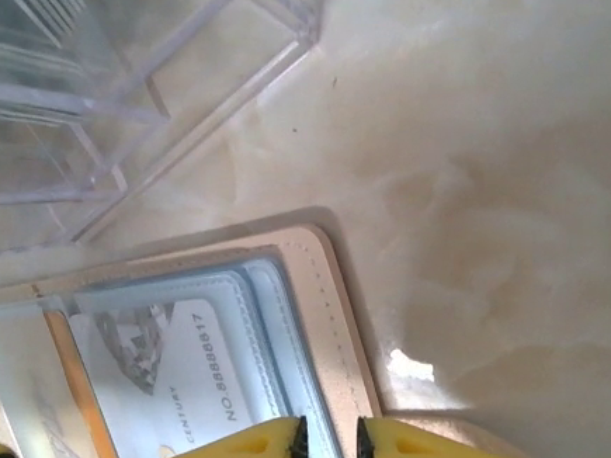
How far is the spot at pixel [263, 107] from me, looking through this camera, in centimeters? Close to 10.5 centimeters.
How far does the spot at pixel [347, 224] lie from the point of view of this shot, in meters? The depth is 0.102 meters.
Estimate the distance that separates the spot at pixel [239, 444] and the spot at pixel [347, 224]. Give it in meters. It's about 0.043 meters.
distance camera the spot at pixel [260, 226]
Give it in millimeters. Depth: 113 millimeters.
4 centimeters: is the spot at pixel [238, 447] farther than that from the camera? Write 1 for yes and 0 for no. 1
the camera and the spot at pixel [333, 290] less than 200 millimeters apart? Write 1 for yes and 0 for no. 1
